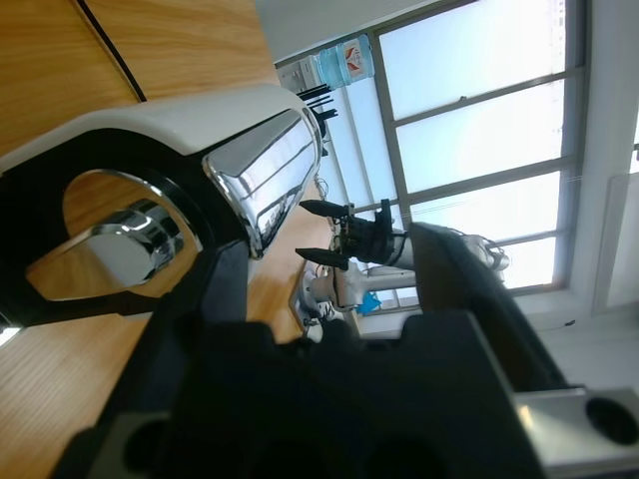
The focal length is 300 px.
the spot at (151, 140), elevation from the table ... 185 millimetres.
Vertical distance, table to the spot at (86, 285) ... 141 millimetres.
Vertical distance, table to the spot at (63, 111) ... 0 millimetres.
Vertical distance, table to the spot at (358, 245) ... 198 millimetres.
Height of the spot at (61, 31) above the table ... 0 millimetres.
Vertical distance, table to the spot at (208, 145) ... 202 millimetres.
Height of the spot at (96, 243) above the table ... 160 millimetres.
